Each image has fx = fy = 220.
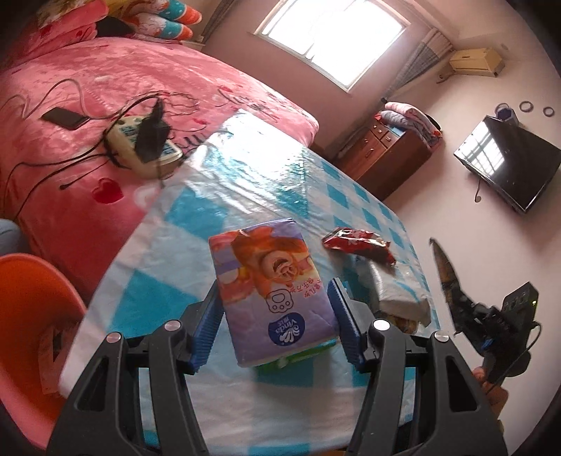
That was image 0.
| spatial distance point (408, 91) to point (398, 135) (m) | 1.15 |
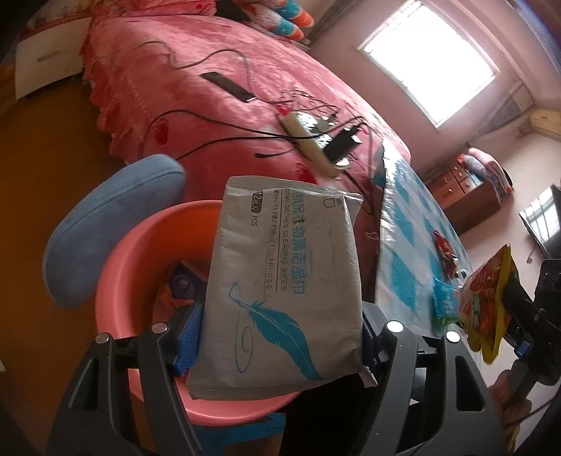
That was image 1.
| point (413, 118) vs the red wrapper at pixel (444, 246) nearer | red wrapper at pixel (444, 246) |
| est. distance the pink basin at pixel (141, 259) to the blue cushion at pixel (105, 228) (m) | 0.07 |
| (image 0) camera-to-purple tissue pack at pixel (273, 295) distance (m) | 0.10 |
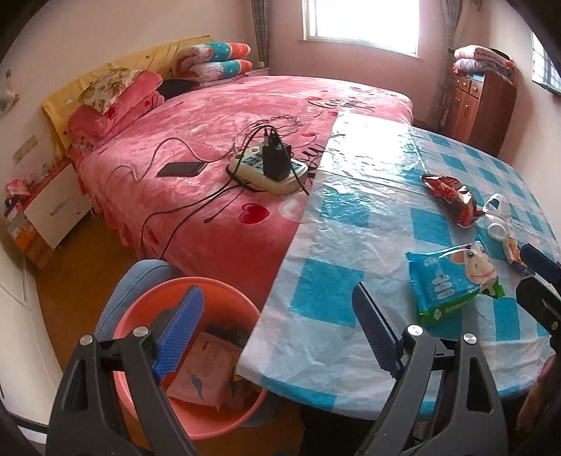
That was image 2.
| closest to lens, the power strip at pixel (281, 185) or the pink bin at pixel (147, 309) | pink bin |
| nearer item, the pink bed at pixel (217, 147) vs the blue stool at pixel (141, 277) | blue stool |
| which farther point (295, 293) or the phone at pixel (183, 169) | phone at pixel (183, 169) |
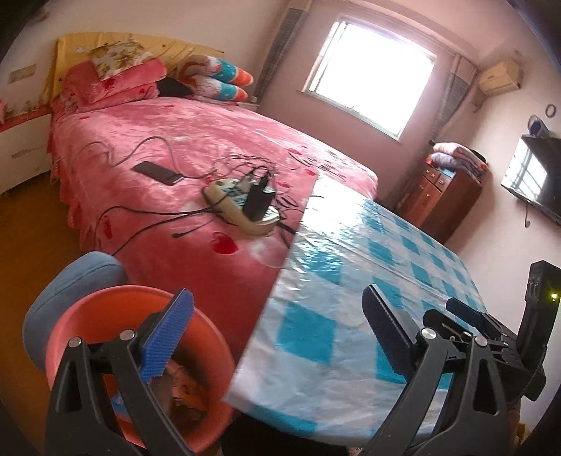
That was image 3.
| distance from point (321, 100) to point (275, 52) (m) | 0.98 |
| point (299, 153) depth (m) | 1.08 |
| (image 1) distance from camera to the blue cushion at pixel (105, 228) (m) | 0.18 |
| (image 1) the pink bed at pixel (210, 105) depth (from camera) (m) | 0.35 |
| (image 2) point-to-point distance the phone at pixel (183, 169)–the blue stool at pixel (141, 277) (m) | 0.32 |
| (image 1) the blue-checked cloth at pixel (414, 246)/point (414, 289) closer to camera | point (414, 289) |
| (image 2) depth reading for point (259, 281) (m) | 0.32 |
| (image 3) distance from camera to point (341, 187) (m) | 0.57 |
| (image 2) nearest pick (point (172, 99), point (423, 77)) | point (172, 99) |
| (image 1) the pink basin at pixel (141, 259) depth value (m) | 0.16 |
